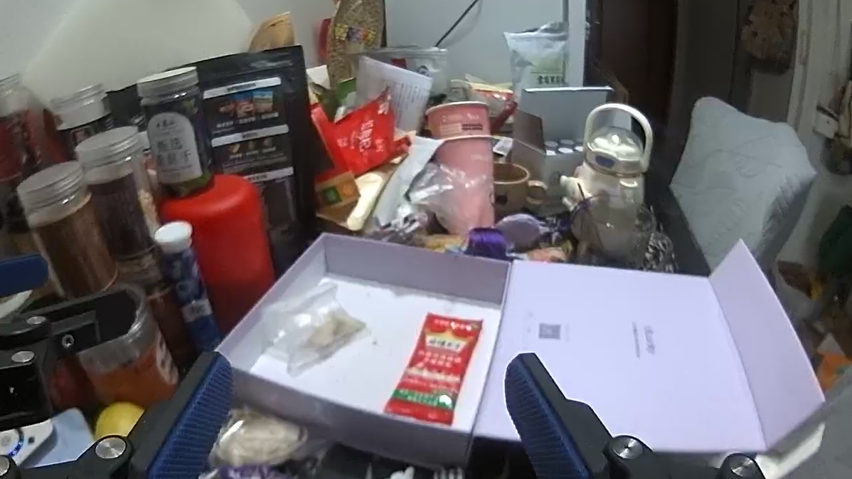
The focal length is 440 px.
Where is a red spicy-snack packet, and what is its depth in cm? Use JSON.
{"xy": [427, 390], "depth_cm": 36.0}
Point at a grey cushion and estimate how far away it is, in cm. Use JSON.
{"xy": [743, 178], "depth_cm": 51.5}
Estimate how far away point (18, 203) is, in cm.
33.9
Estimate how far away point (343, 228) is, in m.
0.524
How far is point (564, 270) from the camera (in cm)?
41.1
